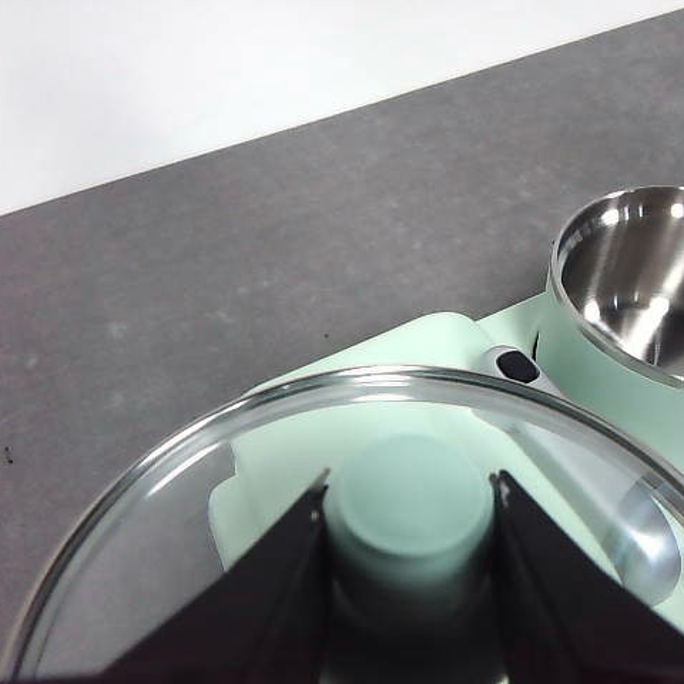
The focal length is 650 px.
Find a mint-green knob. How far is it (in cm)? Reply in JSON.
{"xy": [408, 505], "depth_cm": 10.6}
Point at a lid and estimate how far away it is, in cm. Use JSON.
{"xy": [421, 456], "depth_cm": 11.5}
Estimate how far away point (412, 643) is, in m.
0.109
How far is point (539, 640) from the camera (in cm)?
7.9
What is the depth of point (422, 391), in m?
0.185
